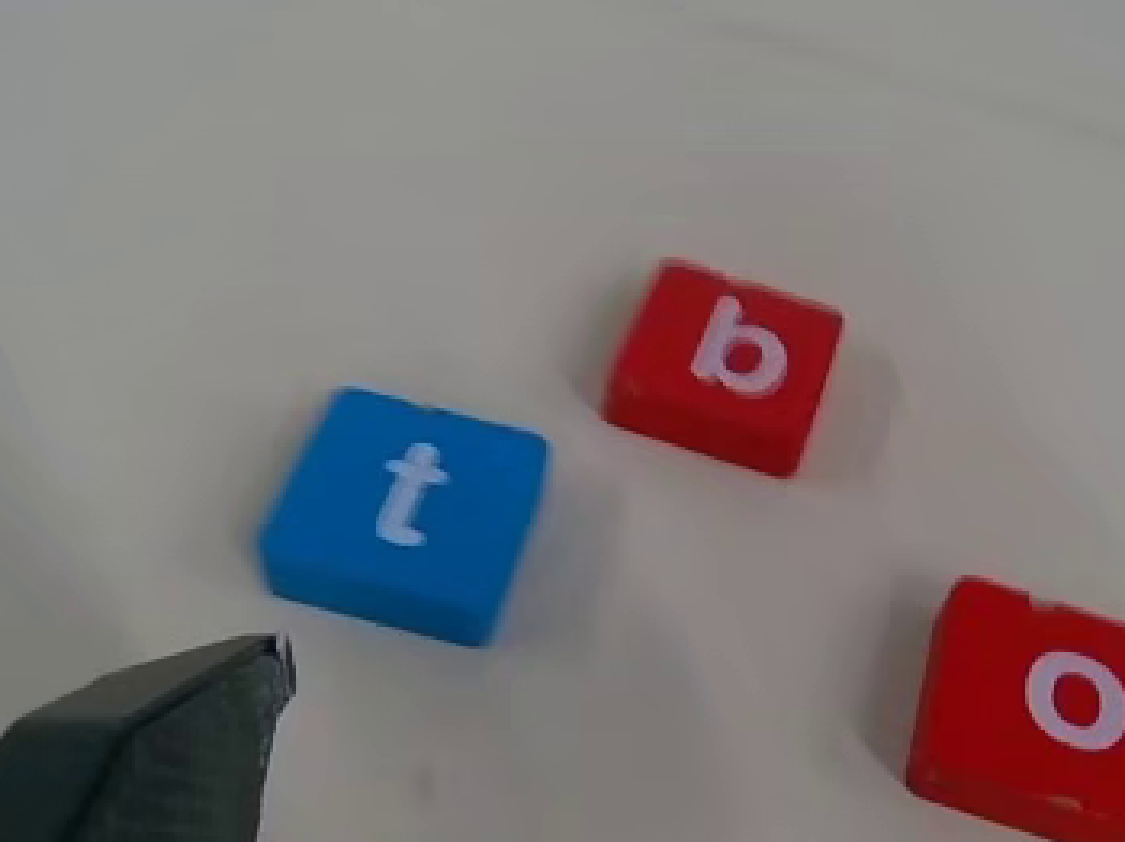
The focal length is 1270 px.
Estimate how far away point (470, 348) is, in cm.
20.0
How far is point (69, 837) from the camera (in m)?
0.066
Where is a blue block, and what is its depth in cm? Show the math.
Location: (409, 502)
Opposite edges: (287, 483), (521, 544)
Apparent span = √((521 − 287)² + (544 − 483)²) = 242 px
Physical span ≈ 3.3 cm
Distance from the camera = focal length × physical span / apparent span = 1270 × 3.3 / 242 = 17.3 cm
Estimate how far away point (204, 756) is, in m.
0.085
